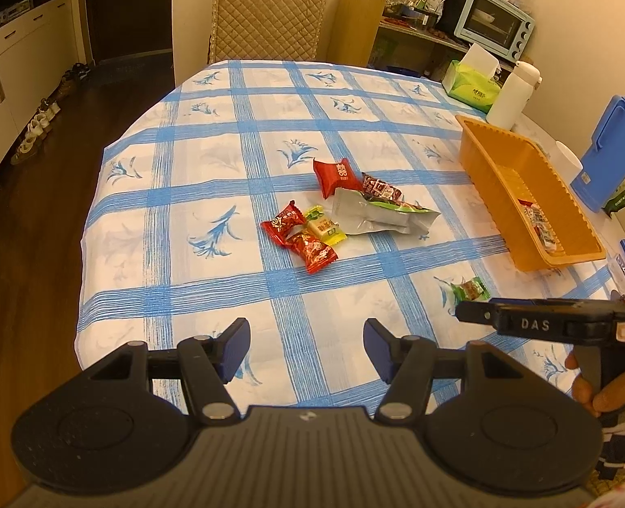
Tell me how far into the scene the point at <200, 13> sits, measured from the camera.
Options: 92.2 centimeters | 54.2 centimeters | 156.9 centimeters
92.2 centimeters

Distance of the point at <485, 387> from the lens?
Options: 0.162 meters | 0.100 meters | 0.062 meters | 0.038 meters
0.062 meters

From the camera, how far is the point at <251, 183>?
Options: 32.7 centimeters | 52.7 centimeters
32.7 centimeters

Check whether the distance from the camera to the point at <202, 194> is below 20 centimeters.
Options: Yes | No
No

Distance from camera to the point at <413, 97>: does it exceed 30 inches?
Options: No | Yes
No

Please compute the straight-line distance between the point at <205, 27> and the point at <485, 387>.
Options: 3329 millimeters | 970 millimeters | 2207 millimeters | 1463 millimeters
1463 millimeters

